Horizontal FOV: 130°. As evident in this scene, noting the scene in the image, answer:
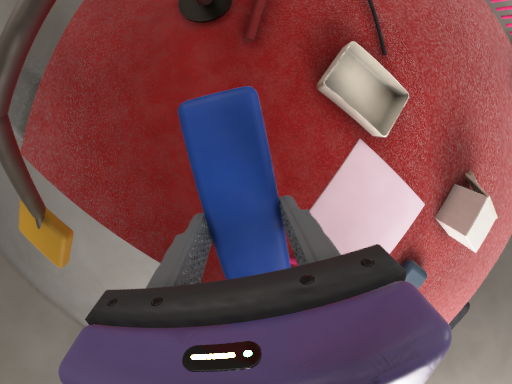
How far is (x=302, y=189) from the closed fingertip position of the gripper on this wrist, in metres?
0.329

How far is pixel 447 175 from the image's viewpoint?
0.501m

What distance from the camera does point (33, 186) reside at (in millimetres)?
211

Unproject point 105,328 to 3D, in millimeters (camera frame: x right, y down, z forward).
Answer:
(-48, 44, 52)

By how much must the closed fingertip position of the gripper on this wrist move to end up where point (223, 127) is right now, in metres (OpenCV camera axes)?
(-0.013, -0.066, -0.035)

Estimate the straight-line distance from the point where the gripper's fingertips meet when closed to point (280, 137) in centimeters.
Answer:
31.2

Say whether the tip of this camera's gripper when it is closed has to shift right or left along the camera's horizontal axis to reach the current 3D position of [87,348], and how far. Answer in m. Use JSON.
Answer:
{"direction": "left", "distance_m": 0.041}

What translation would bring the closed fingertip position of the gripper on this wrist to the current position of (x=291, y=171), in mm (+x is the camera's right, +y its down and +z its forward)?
(86, -66, 296)

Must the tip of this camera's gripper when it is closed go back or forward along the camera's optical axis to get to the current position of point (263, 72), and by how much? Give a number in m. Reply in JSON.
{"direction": "forward", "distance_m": 0.235}

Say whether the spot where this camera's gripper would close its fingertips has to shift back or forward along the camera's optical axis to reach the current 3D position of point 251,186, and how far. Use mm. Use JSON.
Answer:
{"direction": "back", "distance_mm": 22}

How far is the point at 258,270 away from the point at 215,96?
14.1 centimetres

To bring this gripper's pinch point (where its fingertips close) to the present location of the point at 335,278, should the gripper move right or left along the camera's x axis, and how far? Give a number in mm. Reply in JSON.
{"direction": "right", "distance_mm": 33}

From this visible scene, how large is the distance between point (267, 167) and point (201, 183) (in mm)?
49

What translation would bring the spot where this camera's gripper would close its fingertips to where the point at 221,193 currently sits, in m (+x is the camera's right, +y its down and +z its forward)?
(-0.016, -0.020, -0.021)

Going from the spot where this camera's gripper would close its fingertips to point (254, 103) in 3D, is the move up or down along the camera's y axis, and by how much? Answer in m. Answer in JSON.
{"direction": "up", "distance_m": 0.082}

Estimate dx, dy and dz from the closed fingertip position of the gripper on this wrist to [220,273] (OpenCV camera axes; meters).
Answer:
(-0.081, 0.186, 0.361)

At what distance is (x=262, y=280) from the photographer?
69 millimetres

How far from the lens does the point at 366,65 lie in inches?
16.18

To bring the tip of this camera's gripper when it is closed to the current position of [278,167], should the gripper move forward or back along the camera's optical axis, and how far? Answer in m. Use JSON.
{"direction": "forward", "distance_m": 0.292}
